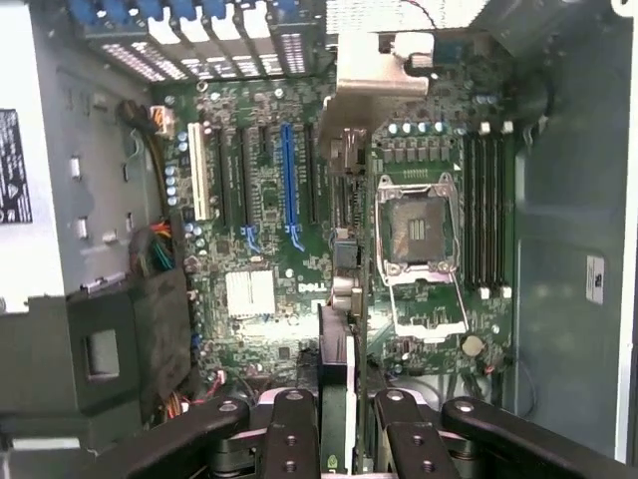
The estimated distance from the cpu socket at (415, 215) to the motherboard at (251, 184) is 15.3 cm.
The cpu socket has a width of 7.6 cm.
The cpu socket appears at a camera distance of 36.1 cm.
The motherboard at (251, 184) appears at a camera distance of 36.2 cm.
